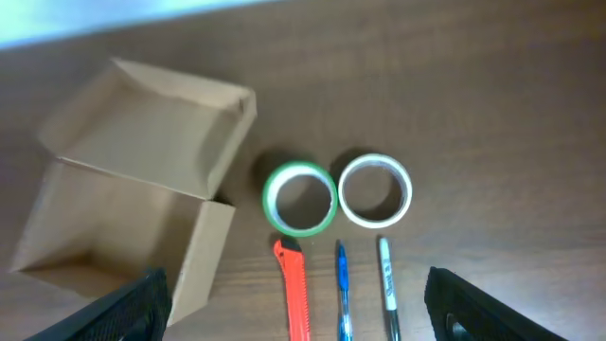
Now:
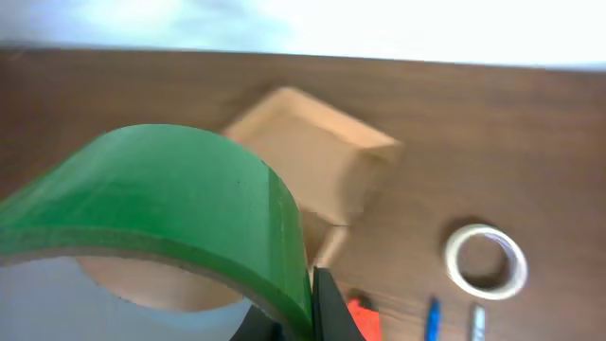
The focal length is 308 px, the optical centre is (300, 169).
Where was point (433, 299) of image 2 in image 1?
[338, 246]
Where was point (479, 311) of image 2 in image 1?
[383, 242]
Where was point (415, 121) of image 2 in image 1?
[278, 66]
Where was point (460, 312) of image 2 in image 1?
[368, 249]
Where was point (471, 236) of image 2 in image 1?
[355, 170]
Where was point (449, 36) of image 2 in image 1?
out of view
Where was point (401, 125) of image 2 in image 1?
[264, 74]
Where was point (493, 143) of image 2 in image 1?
[360, 68]
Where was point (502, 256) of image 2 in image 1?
[391, 180]
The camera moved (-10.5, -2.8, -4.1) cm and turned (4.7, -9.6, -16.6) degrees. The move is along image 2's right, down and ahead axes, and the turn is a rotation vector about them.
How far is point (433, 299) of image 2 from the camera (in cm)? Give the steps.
Same point in image 1: (338, 246)
Lens distortion: small
Corrected for the turn = (338, 246) rotated by (-4.7, 9.6, 16.6) degrees = (364, 292)
Parallax in x = 364 - 433 = -69 px
Pixels from centre = 364 - 300 = 64 px
Depth = (focal length × move right - pixels from centre × move ahead) / parallax = (308 × (-10.5) - 64 × (-4.1)) / (-69) = (-3234 - (-262.4)) / (-69) = -2971.6 / (-69) = 43.1 cm
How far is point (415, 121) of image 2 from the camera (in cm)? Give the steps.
Same point in image 1: (278, 66)
Lens distortion: small
Corrected for the turn = (278, 66) rotated by (-4.7, 9.6, 16.6) degrees = (355, 98)
Parallax in x = 355 - 415 = -60 px
Pixels from centre = 355 - 300 = 55 px
Depth = (focal length × move right - pixels from centre × move ahead) / parallax = (308 × (-10.5) - 55 × (-4.1)) / (-60) = (-3234 - (-225.5)) / (-60) = -3008.5 / (-60) = 50.1 cm
